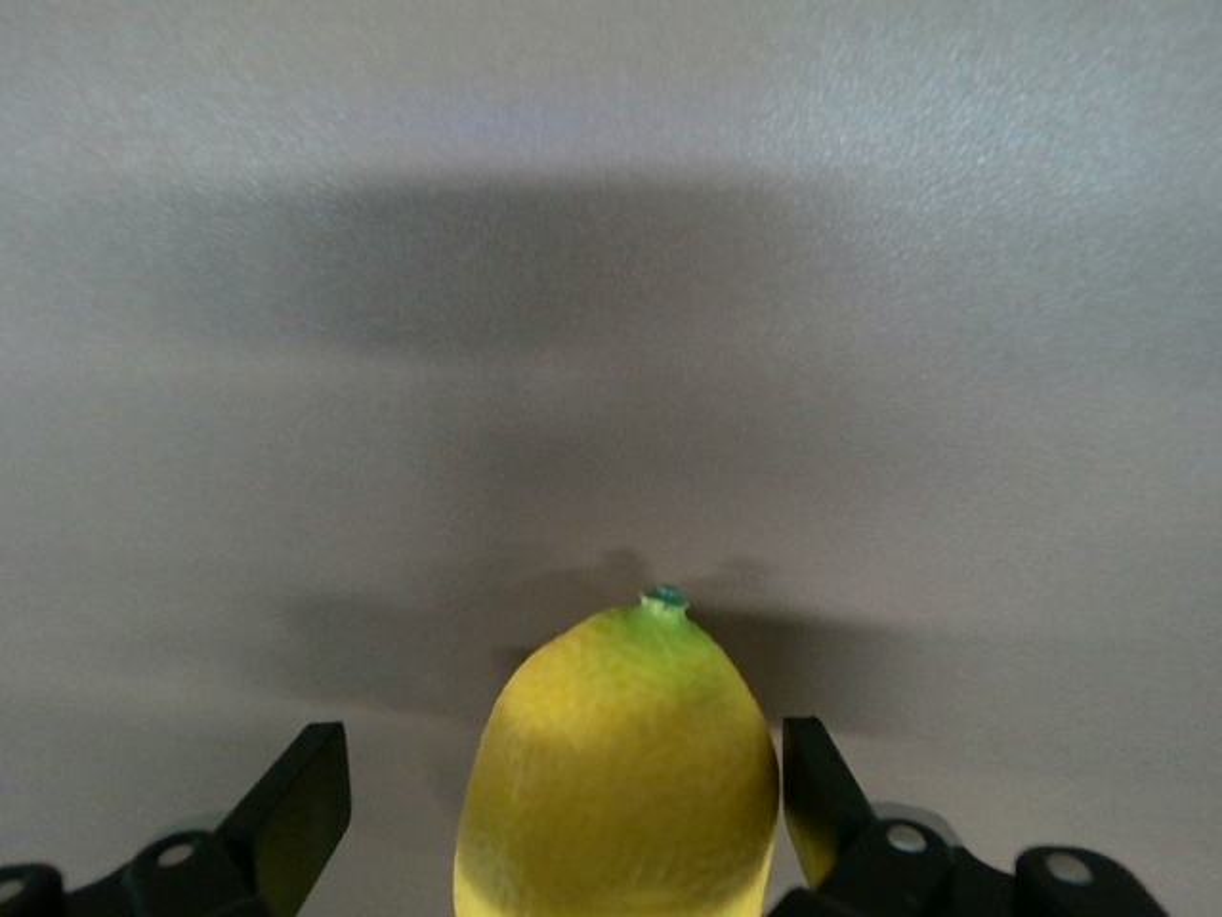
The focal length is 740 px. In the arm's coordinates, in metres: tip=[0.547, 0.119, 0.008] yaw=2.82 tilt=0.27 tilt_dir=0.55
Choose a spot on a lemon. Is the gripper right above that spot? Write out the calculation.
Lemon: at (621, 791)
Where the gripper would land: (567, 730)
Error right in the image ~ 0.018 m
Error up in the image ~ 0.018 m (measured in the arm's xy plane; from this camera angle, the point appears below the landing spot)
Image right, in the arm's axes = (cos(yaw), sin(yaw)) = (cos(2.82), sin(2.82)) = (-0.949, 0.316)
Image up, in the arm's axes = (-sin(yaw), cos(yaw)) = (-0.316, -0.949)
Move = error right * image right + error up * image up = 0.018 * (-0.949, 0.316) + 0.018 * (-0.316, -0.949) = (-0.023, -0.011) m
Target = tip + move = (0.547, 0.119) + (-0.023, -0.011) = (0.524, 0.108) m
Length of the move = sqrt((-0.023)**2 + (-0.011)**2) = 0.025 m
Lined up (within 0.02 m)? 0.025 >= 0.02, so no
